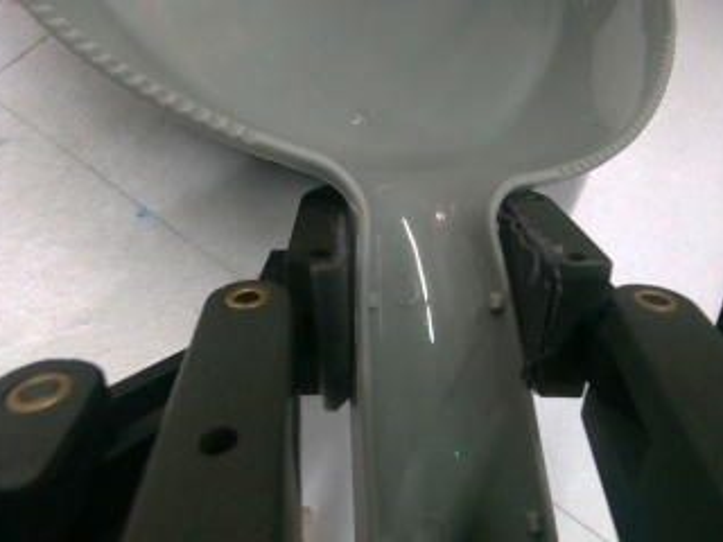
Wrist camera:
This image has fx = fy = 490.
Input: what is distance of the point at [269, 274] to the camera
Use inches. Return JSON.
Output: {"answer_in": 3.5}
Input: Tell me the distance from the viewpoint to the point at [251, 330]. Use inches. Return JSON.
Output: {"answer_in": 2.8}
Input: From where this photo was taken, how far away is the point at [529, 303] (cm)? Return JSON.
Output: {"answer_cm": 8.3}
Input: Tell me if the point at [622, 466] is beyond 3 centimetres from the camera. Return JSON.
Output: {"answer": true}
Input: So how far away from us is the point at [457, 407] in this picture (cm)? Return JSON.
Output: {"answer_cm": 7.9}
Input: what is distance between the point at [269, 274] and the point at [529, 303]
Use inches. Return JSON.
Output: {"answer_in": 1.8}
